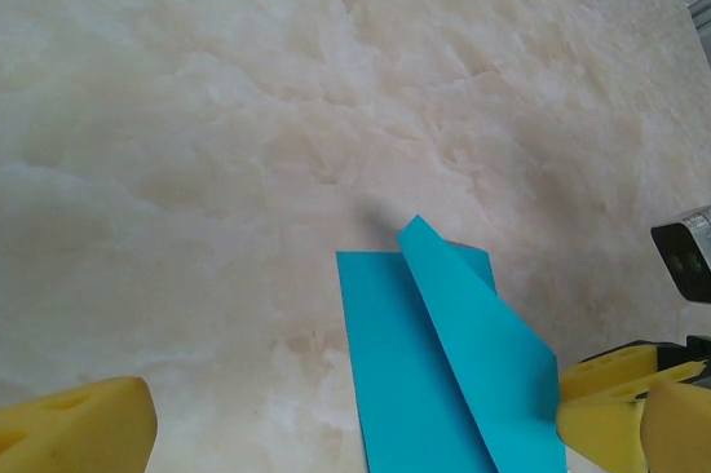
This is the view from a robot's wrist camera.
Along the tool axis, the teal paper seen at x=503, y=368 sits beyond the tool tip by 0.107 metres.
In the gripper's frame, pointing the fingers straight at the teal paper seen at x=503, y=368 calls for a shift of 0.048 metres to the right and 0.087 metres down.
